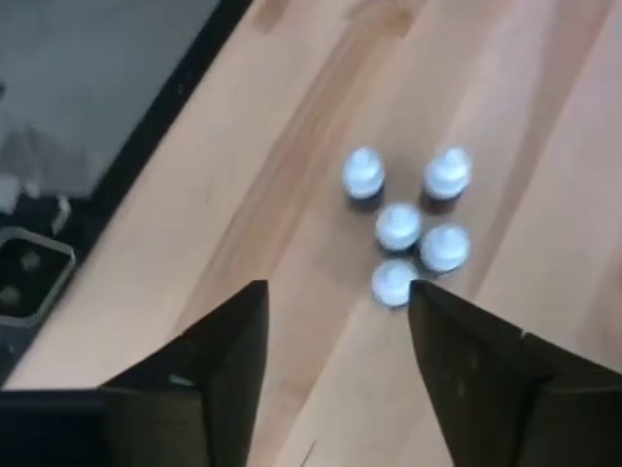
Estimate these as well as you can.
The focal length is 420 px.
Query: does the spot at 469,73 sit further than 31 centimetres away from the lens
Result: no
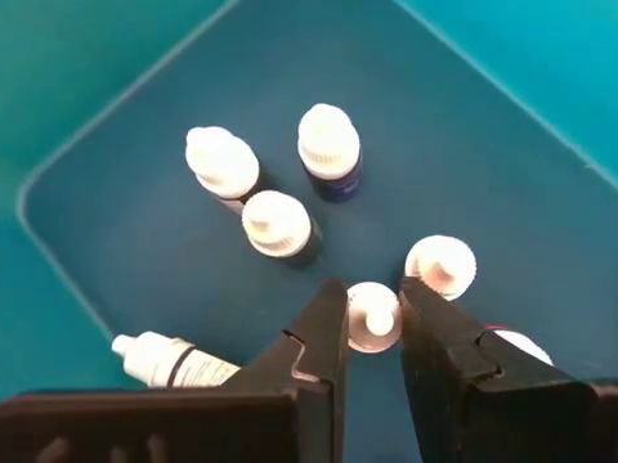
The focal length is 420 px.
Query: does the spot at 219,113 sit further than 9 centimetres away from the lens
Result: yes
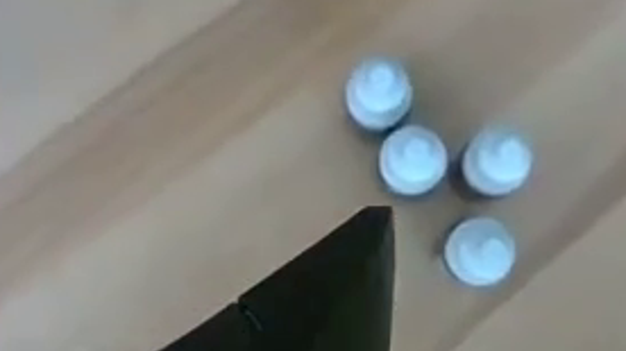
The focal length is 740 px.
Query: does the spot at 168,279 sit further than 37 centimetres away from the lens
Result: no
